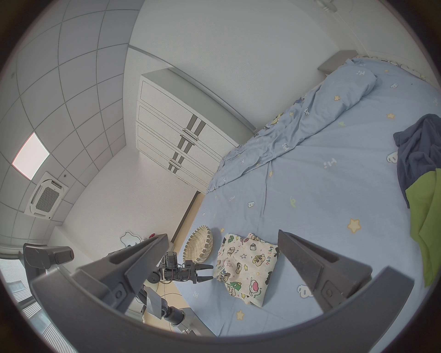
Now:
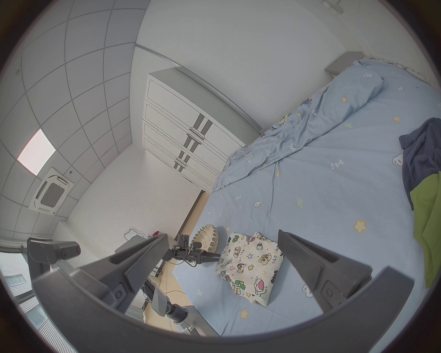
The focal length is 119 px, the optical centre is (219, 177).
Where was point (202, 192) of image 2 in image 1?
[198, 192]
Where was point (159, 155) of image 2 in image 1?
[153, 156]
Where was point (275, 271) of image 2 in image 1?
[270, 272]
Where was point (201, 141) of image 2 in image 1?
[194, 142]
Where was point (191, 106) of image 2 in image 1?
[184, 107]
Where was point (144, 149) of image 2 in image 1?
[138, 151]
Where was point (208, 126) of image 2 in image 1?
[201, 127]
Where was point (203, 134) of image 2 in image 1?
[197, 135]
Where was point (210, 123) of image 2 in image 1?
[203, 124]
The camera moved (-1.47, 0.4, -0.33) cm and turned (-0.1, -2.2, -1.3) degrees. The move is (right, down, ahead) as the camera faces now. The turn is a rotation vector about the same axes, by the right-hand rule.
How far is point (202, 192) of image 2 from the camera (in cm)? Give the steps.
Match in image 1: (198, 192)
Lens distortion: small
With the camera's turn undone = (198, 192) rotated by (0.1, 2.2, 1.3) degrees = (202, 191)
Shift in y = 191 - 192 = -1 px, too small to triangulate
Estimated depth ≈ 407.9 cm
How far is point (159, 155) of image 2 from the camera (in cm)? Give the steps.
Match in image 1: (153, 156)
Lens distortion: too large to triangulate
Estimated depth ≈ 229.5 cm
